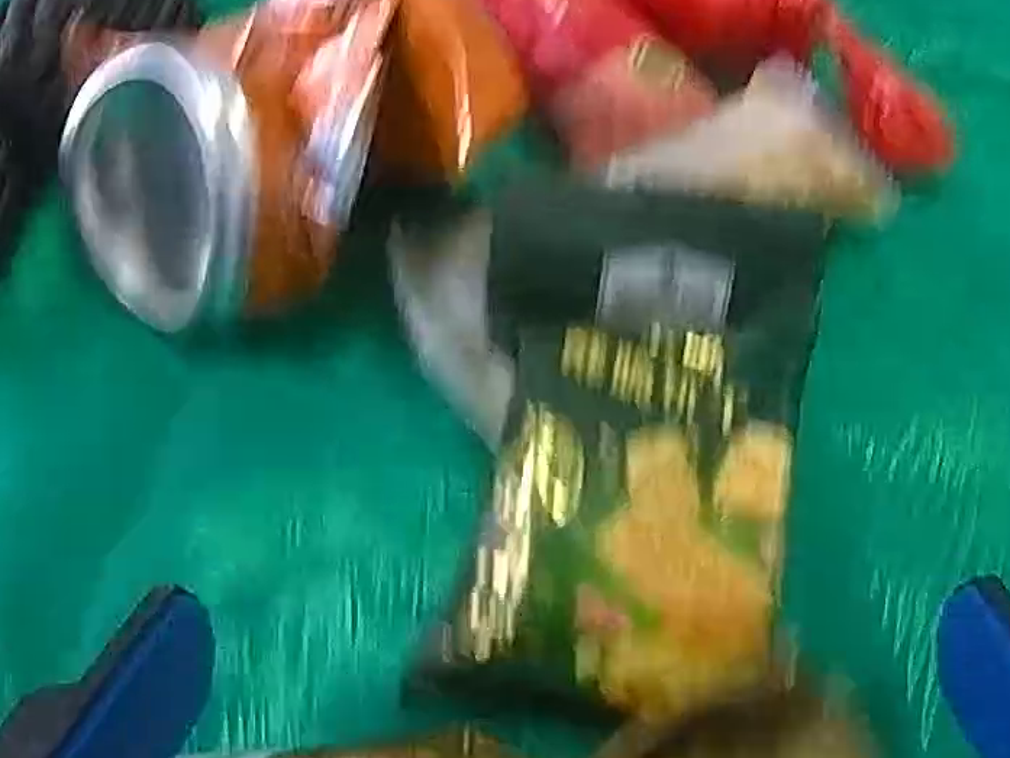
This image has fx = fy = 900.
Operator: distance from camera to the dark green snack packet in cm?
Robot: 13.2cm
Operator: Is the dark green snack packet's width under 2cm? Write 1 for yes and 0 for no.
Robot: 0
